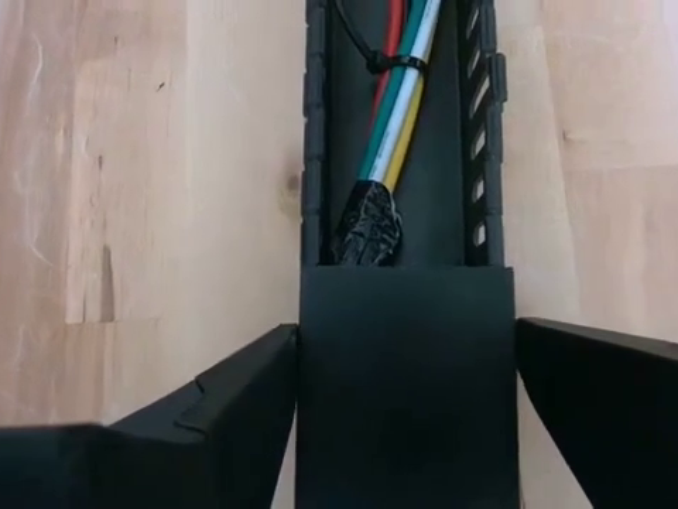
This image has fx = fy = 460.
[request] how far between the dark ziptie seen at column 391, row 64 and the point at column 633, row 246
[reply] The dark ziptie seen at column 391, row 64 and the point at column 633, row 246 sit about 4.0 inches from each other.
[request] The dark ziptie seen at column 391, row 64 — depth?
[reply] The range from the camera to the dark ziptie seen at column 391, row 64 is 5.5 inches.
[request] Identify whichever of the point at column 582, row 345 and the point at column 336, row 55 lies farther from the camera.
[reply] Of the point at column 582, row 345 and the point at column 336, row 55, the more remote from the camera is the point at column 336, row 55.
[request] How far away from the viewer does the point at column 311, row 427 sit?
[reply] The z-distance from the camera to the point at column 311, row 427 is 3.7 inches.
